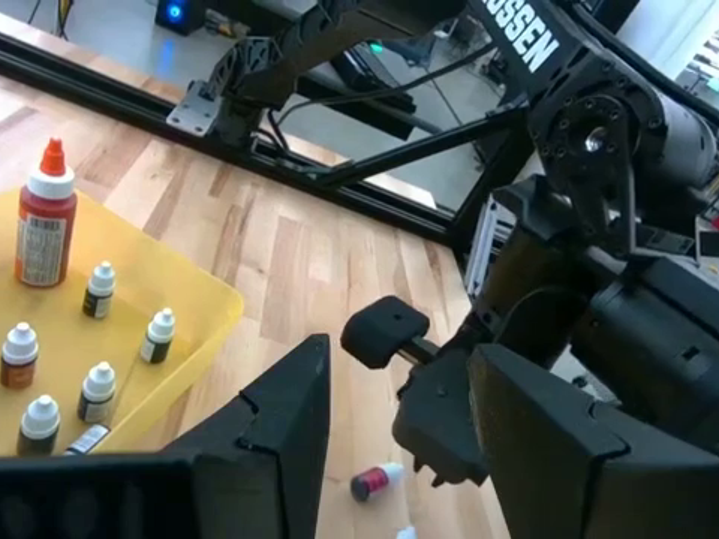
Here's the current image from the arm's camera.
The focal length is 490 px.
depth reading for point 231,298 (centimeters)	37
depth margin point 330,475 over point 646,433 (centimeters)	30
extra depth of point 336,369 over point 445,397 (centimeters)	20
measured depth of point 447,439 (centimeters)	23
